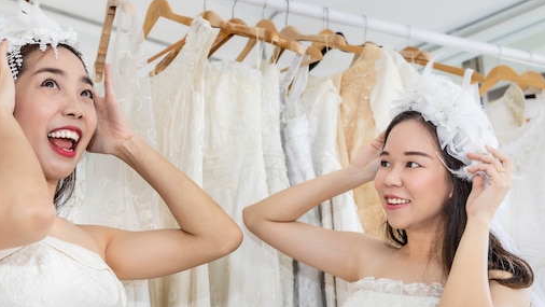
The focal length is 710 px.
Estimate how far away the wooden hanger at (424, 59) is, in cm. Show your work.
Endpoints: (400, 52), (484, 77)
Real size: about 27.6 cm
Size in the image = sqrt((484 - 400)^2 + (77 - 52)^2) = 88 px
Distance = focal length * real size / size in the image = 710 * 27.6 / 88 = 222.7 cm
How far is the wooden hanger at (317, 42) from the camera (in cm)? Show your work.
Endpoints: (287, 39), (363, 46)
Real size: about 21.8 cm
Size in the image = sqrt((363 - 287)^2 + (46 - 39)^2) = 76 px
Distance = focal length * real size / size in the image = 710 * 21.8 / 76 = 203.7 cm
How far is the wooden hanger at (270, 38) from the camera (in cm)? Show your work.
Endpoints: (241, 51), (304, 53)
Real size: about 16.9 cm
Size in the image = sqrt((304 - 241)^2 + (53 - 51)^2) = 63 px
Distance = focal length * real size / size in the image = 710 * 16.9 / 63 = 190.5 cm
